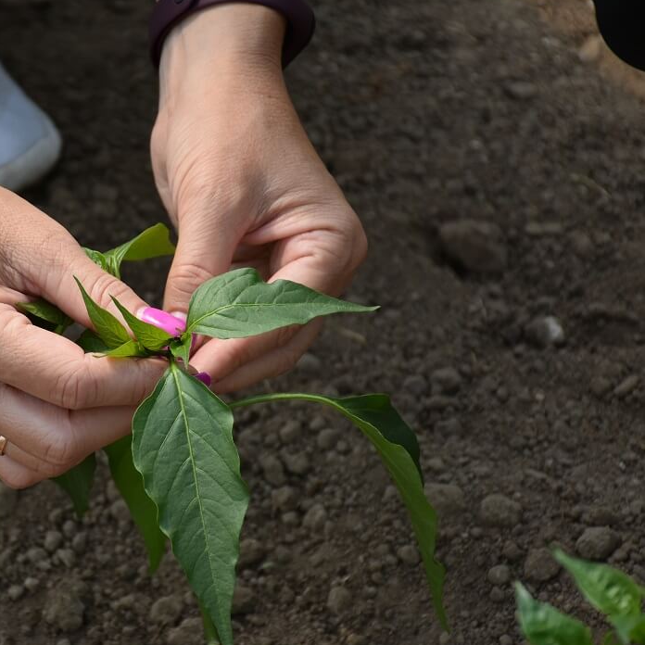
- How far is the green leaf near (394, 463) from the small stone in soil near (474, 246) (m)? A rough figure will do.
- 0.24 m.
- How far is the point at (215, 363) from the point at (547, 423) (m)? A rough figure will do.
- 0.19 m.
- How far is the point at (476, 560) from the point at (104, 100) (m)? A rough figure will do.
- 0.30 m.
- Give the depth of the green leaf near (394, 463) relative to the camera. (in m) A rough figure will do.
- 0.50 m.
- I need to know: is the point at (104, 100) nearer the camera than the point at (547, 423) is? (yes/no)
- No.
